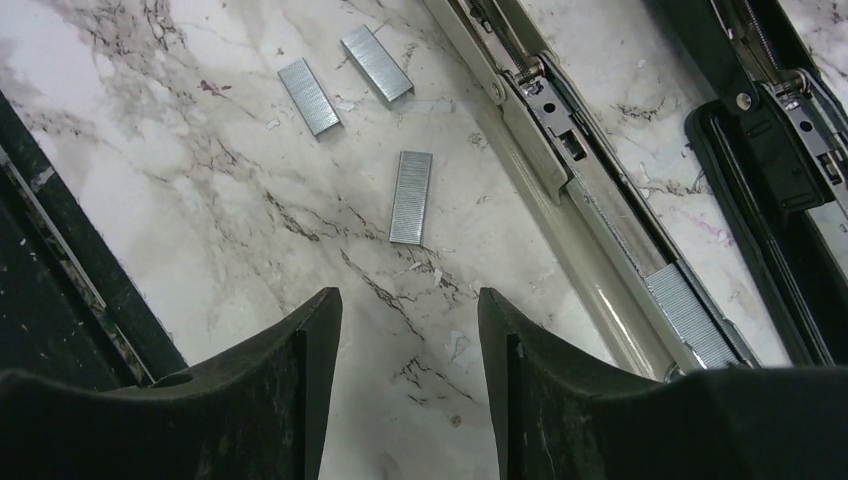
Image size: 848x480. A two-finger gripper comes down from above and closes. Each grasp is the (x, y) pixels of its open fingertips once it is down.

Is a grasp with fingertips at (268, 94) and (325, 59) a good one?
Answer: Yes

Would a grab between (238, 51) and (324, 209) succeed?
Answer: No

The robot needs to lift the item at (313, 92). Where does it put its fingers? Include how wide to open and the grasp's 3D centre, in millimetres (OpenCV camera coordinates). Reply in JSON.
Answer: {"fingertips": [[270, 38], [356, 172]], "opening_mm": 73, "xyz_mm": [-48, -58, 181]}

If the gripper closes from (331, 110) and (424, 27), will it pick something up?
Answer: No

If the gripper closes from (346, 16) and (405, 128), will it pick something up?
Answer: Yes

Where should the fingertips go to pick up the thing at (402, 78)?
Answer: [[342, 90], [414, 50]]

